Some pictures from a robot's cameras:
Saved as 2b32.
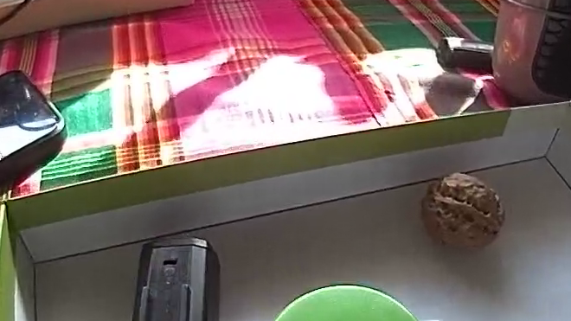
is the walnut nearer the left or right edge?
right
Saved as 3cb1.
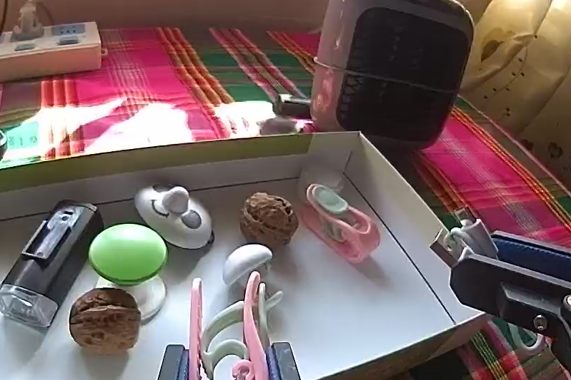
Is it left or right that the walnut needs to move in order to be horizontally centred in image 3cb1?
right
